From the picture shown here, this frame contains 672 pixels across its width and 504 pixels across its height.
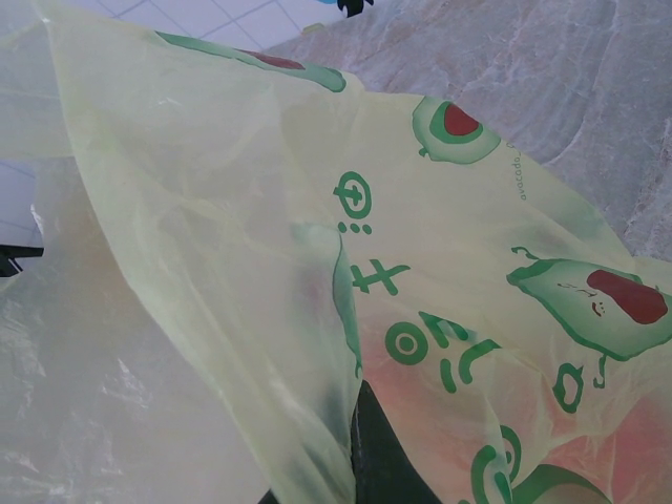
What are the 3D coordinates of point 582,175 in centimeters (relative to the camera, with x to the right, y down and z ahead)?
(15.6, -4.9, 26.2)

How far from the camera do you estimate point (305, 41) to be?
47.2 centimetres

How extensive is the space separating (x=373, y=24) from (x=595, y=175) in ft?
0.90

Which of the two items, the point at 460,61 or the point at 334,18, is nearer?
the point at 460,61

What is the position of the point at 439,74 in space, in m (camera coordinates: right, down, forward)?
(0.085, -0.153, 0.350)

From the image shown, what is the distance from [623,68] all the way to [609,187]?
0.280 ft

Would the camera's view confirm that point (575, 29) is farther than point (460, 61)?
No

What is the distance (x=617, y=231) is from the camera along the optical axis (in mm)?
241

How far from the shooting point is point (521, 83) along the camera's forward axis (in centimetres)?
30.5

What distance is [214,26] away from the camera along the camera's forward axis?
52.2 cm

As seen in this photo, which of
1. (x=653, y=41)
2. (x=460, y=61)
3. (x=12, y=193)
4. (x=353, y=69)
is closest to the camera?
(x=653, y=41)

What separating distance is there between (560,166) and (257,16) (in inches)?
15.84

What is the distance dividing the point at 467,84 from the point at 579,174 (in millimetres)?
121

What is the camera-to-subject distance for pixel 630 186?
0.24m

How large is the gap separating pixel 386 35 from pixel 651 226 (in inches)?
11.48

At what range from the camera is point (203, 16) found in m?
0.51

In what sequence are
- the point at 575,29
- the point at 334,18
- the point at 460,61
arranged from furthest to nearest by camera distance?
1. the point at 334,18
2. the point at 460,61
3. the point at 575,29

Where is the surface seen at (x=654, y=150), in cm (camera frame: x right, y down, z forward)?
(18.9, -6.1, 24.4)

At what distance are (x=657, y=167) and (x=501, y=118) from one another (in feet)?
0.35

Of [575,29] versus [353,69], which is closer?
[575,29]

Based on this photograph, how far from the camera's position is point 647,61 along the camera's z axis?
10.28 inches

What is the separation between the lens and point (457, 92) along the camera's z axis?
33.4 cm

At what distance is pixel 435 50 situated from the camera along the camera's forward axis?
0.36m
